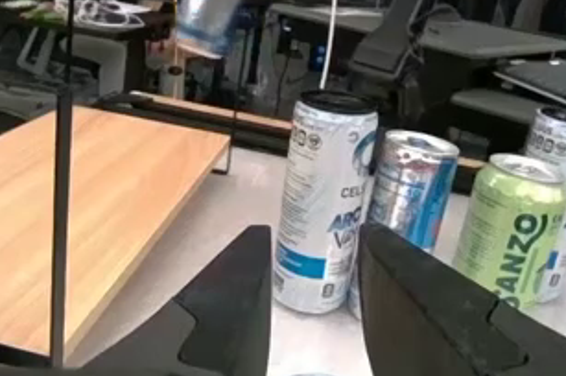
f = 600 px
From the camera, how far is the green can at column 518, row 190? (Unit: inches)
The green can at column 518, row 190 sits about 16.7 in away.
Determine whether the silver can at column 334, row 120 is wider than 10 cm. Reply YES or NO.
NO
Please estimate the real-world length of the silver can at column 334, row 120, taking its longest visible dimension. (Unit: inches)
Around 6.2 in, longest side.
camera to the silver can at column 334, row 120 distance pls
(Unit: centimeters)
The silver can at column 334, row 120 sits about 37.9 cm away.
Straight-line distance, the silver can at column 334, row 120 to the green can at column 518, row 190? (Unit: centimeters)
approx 15.2 cm
